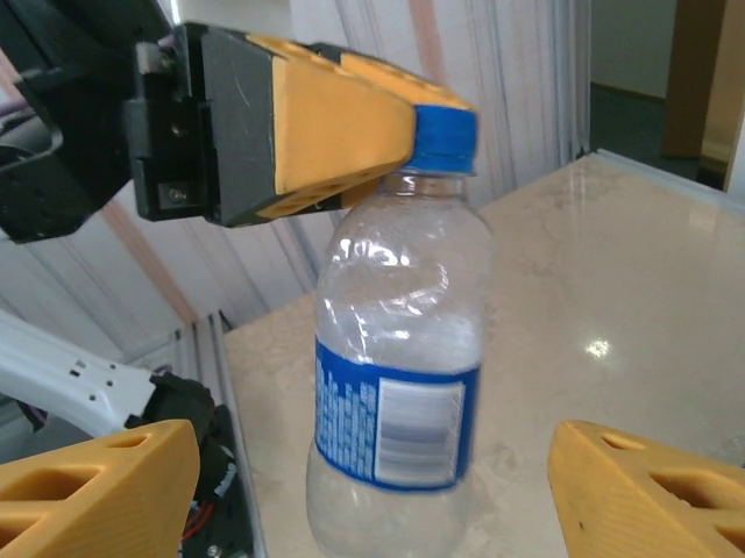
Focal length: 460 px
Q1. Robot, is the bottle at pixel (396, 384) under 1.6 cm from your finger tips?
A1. No

